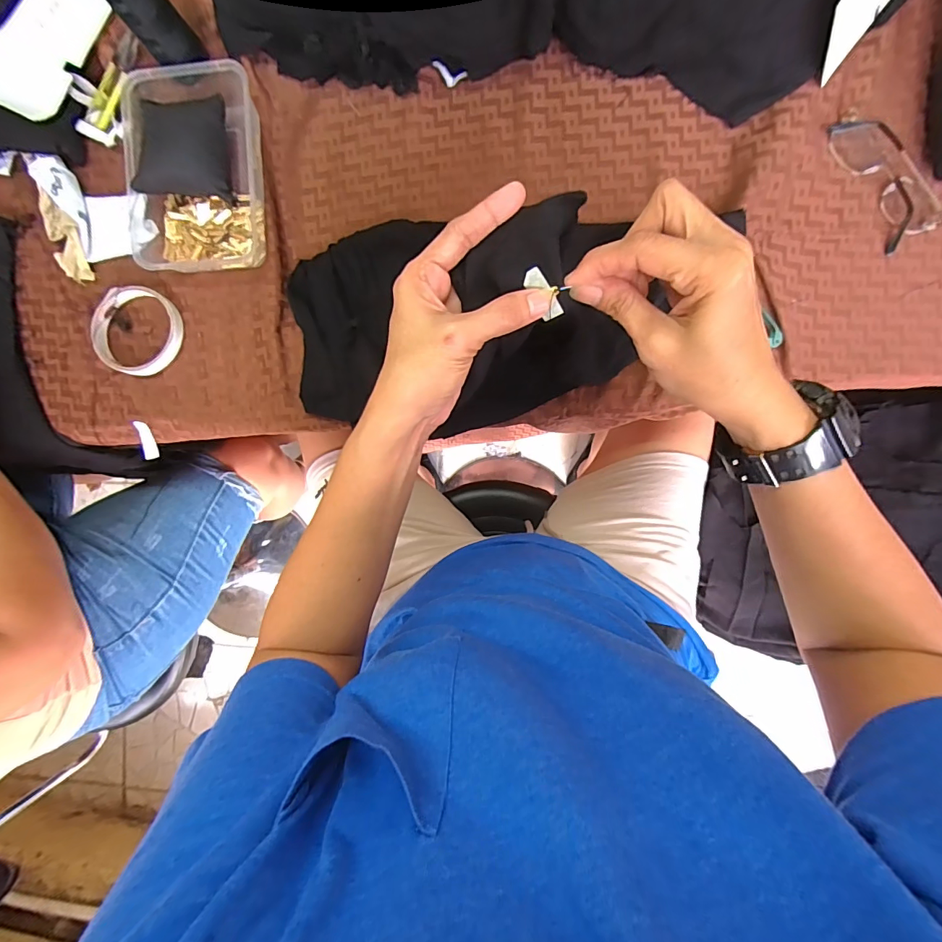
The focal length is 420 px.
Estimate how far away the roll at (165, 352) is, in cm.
41.4
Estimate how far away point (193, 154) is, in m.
0.38
